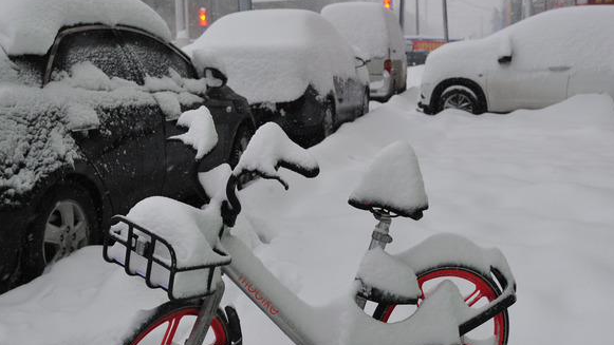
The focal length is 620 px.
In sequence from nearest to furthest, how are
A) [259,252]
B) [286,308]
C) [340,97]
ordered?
[286,308] < [259,252] < [340,97]

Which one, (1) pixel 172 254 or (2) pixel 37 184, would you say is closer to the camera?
(1) pixel 172 254

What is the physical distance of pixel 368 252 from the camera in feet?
6.99

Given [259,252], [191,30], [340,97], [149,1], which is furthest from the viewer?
[191,30]

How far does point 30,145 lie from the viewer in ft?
9.27

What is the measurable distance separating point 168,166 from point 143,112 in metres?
0.42

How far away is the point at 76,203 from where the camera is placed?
10.3 feet

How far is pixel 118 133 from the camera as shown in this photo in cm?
346

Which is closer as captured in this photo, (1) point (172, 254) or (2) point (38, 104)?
(1) point (172, 254)

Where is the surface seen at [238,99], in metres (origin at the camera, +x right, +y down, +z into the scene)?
(-0.58, -0.62, 5.19)

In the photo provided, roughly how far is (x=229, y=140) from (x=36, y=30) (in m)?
2.08

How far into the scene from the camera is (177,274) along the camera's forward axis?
1775 millimetres

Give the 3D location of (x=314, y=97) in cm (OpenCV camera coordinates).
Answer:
(8, -81, 661)

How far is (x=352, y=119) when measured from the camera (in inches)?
326

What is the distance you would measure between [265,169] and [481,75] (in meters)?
7.29

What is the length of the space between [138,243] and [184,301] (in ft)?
0.79

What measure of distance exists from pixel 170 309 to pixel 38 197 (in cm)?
135

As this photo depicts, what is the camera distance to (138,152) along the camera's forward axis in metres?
3.64

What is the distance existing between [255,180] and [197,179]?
284cm

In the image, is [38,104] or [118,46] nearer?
[38,104]

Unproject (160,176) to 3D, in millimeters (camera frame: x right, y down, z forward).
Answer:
(-935, 27, 3878)

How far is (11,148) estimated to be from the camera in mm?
2718

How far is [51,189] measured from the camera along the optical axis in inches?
116
